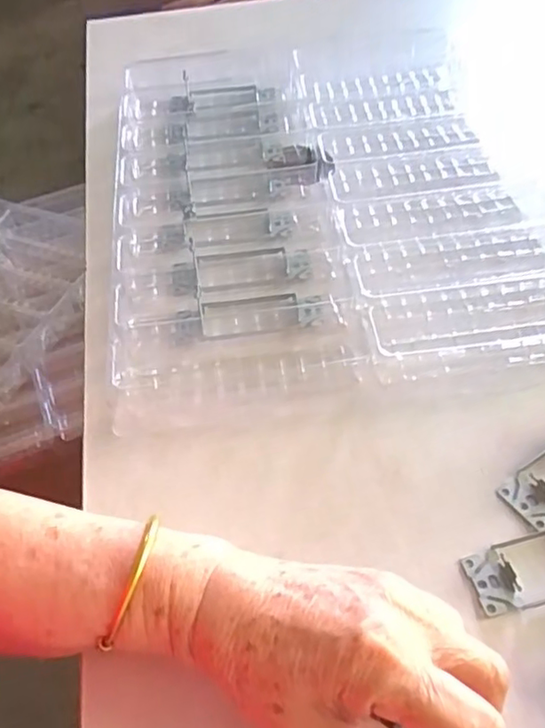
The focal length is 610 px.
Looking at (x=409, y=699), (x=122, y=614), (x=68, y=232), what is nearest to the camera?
(x=409, y=699)

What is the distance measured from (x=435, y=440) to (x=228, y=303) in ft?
0.601

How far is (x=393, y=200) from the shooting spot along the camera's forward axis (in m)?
0.504

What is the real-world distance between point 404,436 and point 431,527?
0.062 m

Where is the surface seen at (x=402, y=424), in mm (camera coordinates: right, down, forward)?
(82, 39, 381)

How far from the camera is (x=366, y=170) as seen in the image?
1.753 feet

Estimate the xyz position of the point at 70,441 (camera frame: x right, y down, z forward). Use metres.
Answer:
(-0.221, 0.086, 0.671)

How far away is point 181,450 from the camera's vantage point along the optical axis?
0.382 meters

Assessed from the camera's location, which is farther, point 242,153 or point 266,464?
point 242,153

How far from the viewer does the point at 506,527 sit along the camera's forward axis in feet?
1.093

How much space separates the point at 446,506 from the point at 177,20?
0.683 metres

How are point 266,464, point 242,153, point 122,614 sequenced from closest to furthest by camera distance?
point 122,614, point 266,464, point 242,153

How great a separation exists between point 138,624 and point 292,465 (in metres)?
0.140

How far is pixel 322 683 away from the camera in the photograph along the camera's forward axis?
0.747ft

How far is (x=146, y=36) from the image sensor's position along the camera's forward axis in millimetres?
803

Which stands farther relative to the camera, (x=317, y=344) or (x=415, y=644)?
(x=317, y=344)

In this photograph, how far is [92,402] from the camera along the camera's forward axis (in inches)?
16.02

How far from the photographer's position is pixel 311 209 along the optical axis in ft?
1.672

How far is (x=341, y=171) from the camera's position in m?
0.536

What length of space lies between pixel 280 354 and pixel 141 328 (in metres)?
0.104

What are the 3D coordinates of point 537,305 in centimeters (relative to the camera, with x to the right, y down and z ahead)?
(18.8, -4.1, 43.3)

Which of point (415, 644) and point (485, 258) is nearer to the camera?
point (415, 644)

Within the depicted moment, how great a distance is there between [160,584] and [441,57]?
598mm
